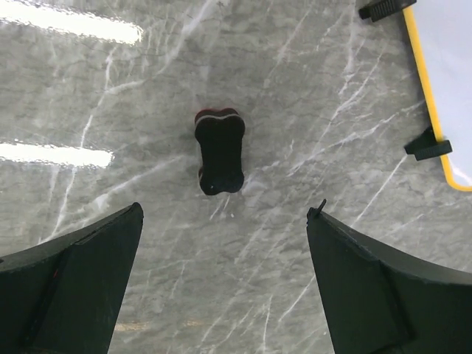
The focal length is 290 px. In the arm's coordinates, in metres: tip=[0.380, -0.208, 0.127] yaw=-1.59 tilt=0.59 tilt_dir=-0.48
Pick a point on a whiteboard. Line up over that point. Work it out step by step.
Whiteboard: pixel (438, 23)
Where the gripper would land: (191, 153)
Offset right in the image ≈ 0.194 m
Offset up in the image ≈ 0.106 m
Image right, in the arm's axes = (cos(yaw), sin(yaw)) = (cos(-1.59), sin(-1.59)) = (-0.019, -1.000)
Image up, in the arm's axes = (-sin(yaw), cos(yaw)) = (1.000, -0.019)
Move = offset right × image right + offset up × image up = 0.194 × (-0.019, -1.000) + 0.106 × (1.000, -0.019) = (0.102, -0.196) m
Goal = tip + move = (0.380, -0.208) + (0.102, -0.196) = (0.482, -0.404) m
Length of the move = √(0.102² + (-0.196)²) = 0.221 m
Lined up to begin with (within 0.02 m)? 0.221 ≥ 0.02, so no
